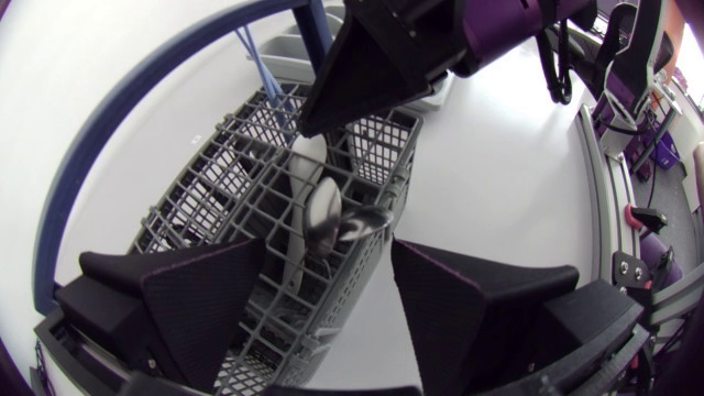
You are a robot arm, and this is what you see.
depth from camera for the spoon seen at x=326, y=209
(in centimetres)
Answer: 9.7 cm.
For this image, determine the depth of pixel x=211, y=11. (in centimetres)
Answer: 52.8 cm.
Check if pixel x=278, y=114 is closer to camera than pixel x=325, y=112.
Answer: No.
